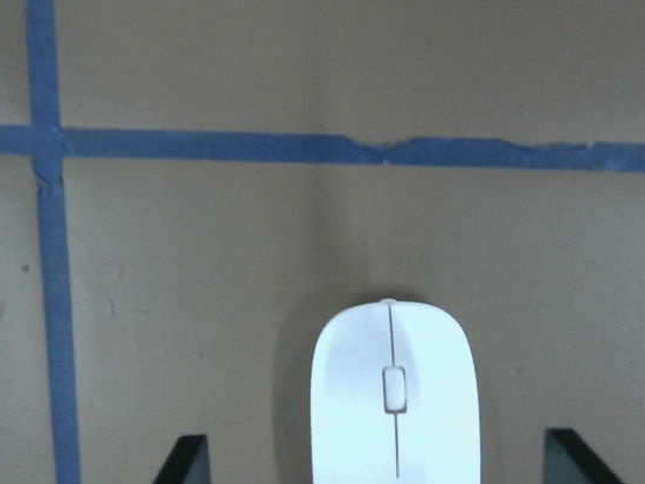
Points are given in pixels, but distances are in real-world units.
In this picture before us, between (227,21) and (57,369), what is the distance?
14.1cm

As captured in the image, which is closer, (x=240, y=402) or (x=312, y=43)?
(x=312, y=43)

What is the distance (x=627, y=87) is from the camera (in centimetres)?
18.3

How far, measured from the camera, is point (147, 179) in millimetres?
194

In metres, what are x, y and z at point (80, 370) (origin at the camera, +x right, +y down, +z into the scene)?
(-0.091, 0.048, 0.208)

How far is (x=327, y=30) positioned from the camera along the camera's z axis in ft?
0.599

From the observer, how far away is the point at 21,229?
0.198m

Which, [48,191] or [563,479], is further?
[48,191]

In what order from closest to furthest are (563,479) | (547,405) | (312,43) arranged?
(563,479), (312,43), (547,405)

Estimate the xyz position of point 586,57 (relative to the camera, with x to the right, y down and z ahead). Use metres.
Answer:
(0.088, -0.061, 0.182)

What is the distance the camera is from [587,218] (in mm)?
192

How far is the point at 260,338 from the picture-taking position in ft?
0.668

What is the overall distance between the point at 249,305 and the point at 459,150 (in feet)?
0.304

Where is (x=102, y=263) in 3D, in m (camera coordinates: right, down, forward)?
(-0.079, 0.008, 0.200)

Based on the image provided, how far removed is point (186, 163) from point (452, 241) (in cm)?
9.7

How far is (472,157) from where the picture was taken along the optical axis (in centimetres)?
18.9

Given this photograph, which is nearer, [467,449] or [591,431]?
[467,449]

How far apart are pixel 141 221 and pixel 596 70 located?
16.4 centimetres

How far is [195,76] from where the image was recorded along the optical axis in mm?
187

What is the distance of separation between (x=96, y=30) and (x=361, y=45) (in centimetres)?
8.8

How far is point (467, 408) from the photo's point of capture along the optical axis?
184mm

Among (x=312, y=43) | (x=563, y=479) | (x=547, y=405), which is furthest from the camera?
(x=547, y=405)

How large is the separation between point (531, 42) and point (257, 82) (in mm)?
92
